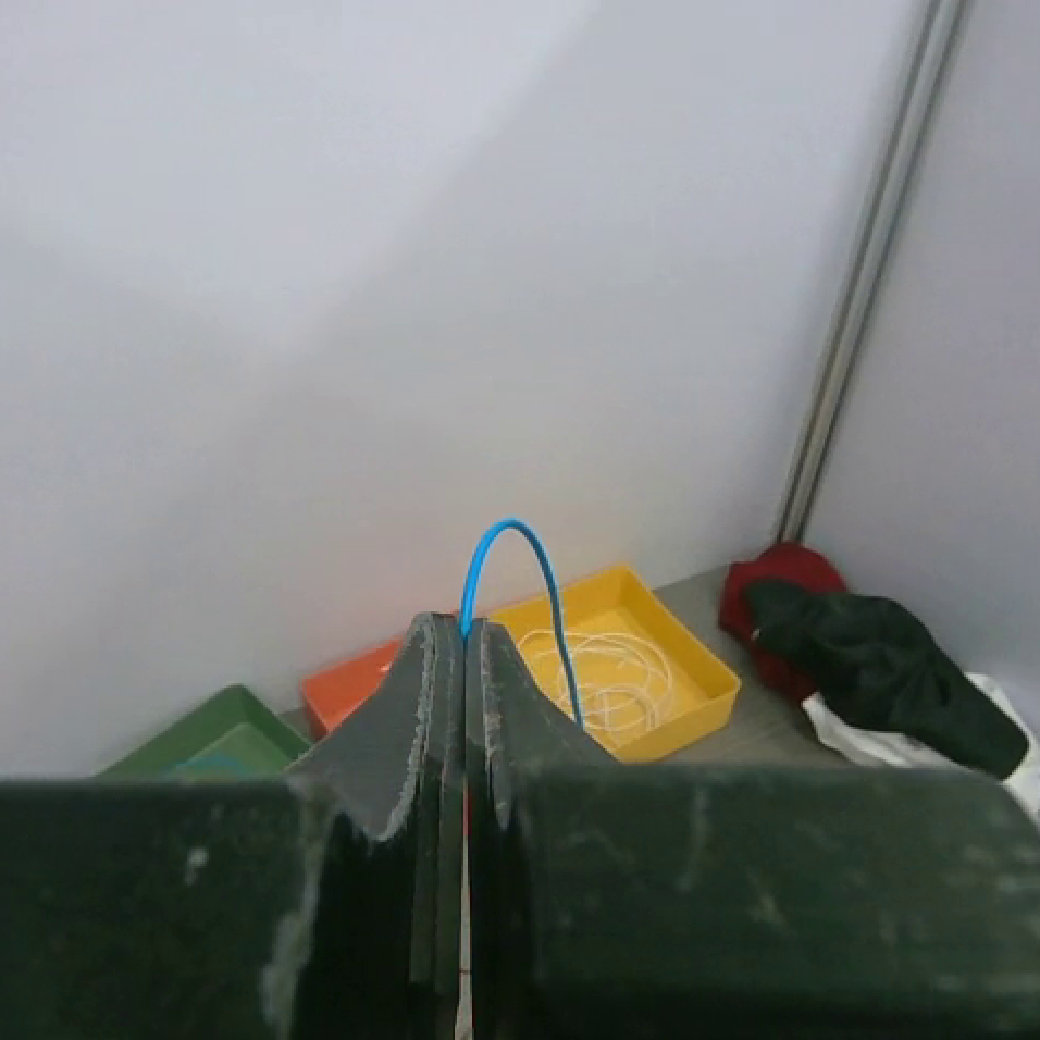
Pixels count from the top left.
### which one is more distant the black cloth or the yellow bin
the yellow bin

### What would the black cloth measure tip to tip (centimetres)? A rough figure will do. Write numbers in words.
twenty-nine centimetres

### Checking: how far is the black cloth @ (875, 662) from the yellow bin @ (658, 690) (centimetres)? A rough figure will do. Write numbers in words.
twenty-two centimetres

